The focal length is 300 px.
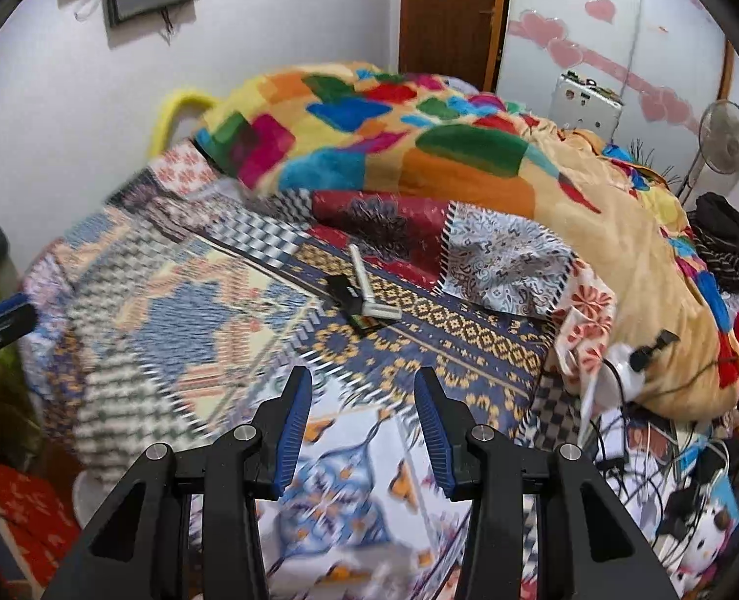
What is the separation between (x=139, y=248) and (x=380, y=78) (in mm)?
781

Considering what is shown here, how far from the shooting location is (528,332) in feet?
1.037

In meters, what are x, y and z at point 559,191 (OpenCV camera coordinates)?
(0.266, -0.150, 0.341)

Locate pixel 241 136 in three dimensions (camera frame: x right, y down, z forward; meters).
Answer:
(-0.277, -0.359, 0.546)

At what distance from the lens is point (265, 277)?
326mm

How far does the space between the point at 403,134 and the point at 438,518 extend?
455 mm

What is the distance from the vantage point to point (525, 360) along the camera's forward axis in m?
0.266

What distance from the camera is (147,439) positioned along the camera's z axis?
0.684 feet

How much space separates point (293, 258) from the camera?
34.2 centimetres

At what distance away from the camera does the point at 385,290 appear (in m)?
0.314

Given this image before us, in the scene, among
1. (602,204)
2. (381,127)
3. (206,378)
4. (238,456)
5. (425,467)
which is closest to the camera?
(238,456)

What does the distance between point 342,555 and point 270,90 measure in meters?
0.823

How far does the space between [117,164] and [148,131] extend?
0.631ft

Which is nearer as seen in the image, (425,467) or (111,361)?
(425,467)

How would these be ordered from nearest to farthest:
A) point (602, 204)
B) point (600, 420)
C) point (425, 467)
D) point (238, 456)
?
point (238, 456) < point (425, 467) < point (600, 420) < point (602, 204)

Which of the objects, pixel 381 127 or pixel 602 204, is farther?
pixel 381 127

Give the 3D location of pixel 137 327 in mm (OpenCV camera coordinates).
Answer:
(-279, 33, 285)

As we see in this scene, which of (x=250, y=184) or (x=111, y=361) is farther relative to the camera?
(x=250, y=184)

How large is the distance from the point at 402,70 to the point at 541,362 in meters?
2.834

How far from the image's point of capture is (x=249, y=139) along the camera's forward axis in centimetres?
54.0

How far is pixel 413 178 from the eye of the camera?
374mm

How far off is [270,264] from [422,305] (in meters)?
0.179

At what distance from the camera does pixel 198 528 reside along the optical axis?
168mm
